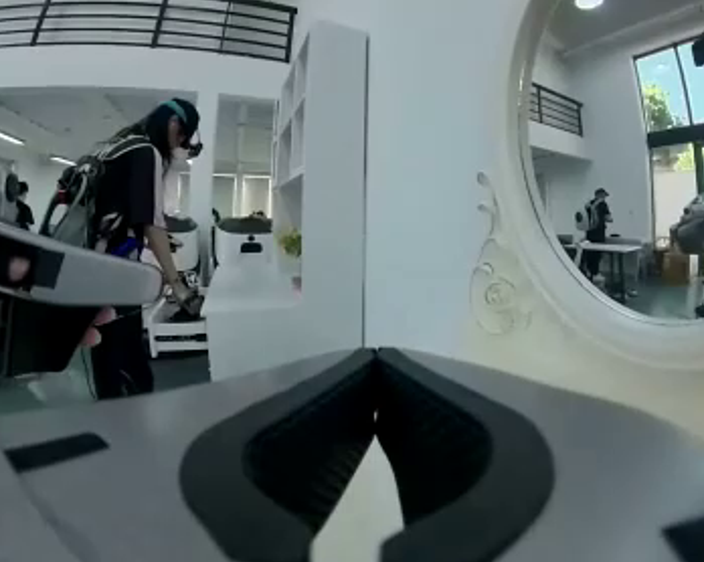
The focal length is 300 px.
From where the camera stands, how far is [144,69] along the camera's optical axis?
2346 millimetres

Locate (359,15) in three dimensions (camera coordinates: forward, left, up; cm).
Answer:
(111.1, -1.6, 126.5)

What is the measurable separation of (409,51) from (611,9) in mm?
661

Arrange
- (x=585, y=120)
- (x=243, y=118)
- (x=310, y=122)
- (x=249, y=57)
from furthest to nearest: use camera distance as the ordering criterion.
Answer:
1. (x=243, y=118)
2. (x=249, y=57)
3. (x=310, y=122)
4. (x=585, y=120)

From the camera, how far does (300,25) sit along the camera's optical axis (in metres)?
2.46

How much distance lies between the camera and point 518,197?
0.47 metres

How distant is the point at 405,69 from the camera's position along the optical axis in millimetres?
814

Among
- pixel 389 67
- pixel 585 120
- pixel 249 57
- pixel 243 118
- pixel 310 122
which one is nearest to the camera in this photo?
pixel 585 120

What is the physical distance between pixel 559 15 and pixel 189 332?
58.42 inches

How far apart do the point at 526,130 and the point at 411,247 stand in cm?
51.0

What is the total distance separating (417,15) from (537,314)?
0.91 metres

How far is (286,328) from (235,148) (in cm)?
307.0

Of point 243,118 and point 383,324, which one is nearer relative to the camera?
point 383,324

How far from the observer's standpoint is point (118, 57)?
2211 millimetres

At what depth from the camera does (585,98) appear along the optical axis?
34.6 cm

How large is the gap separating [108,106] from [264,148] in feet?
6.98

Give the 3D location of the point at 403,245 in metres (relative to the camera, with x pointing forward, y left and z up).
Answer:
(0.957, -0.162, 0.108)

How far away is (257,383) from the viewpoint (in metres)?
0.09

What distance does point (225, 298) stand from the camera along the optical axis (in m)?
1.31

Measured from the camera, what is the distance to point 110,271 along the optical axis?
0.15 metres

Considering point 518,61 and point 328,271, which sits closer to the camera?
point 518,61

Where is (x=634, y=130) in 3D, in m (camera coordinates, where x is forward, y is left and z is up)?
(0.295, -0.402, 0.186)
